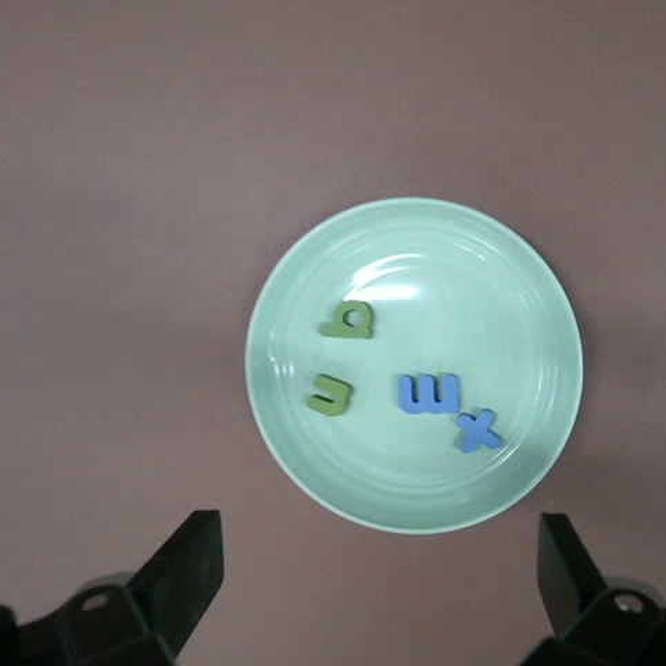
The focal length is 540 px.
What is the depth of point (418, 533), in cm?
32.3
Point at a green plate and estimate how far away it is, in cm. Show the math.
Pixel: (466, 304)
Endpoints: (246, 365), (582, 365)
Size in pixels = 582 - 246 = 336 px
Real size ≈ 19.9 cm
Distance = focal length × real size / size in pixels = 540 × 19.9 / 336 = 32.0 cm
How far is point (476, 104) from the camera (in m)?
0.323
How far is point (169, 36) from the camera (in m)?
0.343
